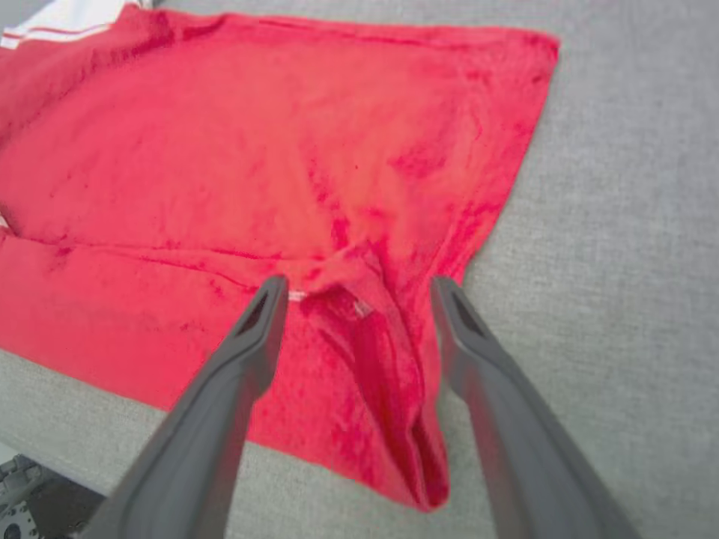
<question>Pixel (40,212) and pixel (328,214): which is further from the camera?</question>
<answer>pixel (40,212)</answer>
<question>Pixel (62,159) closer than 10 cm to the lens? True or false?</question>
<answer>false</answer>
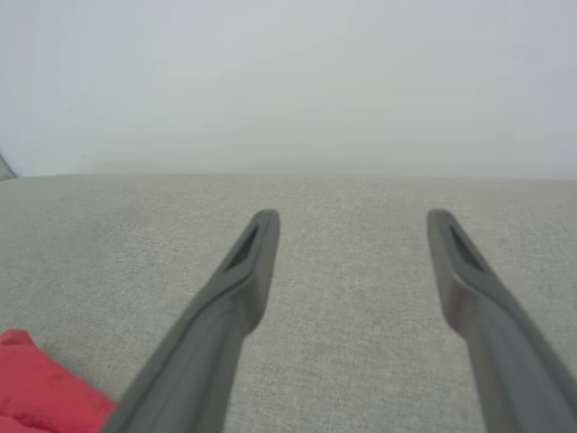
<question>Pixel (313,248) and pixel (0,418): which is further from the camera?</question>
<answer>pixel (313,248)</answer>
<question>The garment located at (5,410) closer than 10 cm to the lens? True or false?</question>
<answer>false</answer>
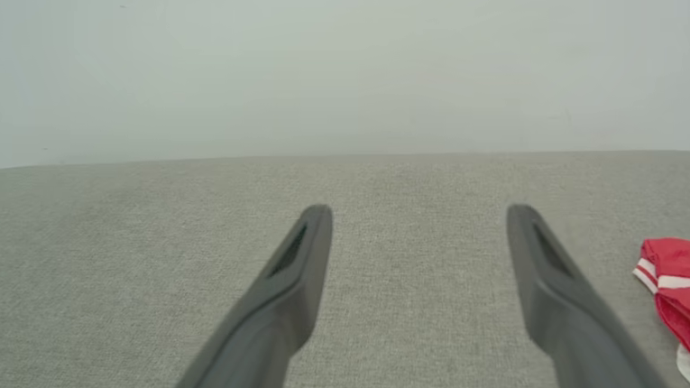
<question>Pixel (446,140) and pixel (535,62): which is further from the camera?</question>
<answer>pixel (446,140)</answer>
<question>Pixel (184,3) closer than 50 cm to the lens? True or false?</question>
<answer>false</answer>
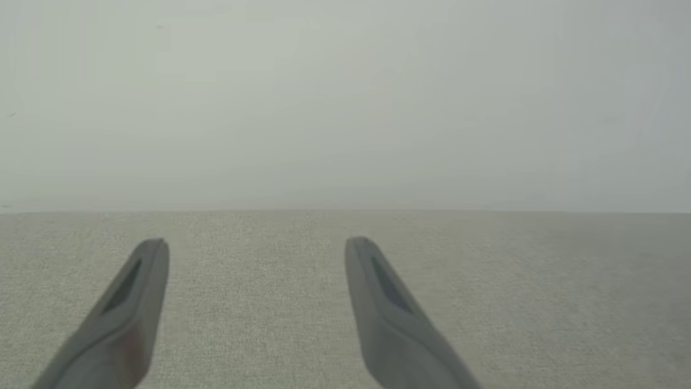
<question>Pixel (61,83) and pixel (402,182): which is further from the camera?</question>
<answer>pixel (402,182)</answer>
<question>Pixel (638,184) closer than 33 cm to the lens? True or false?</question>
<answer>false</answer>
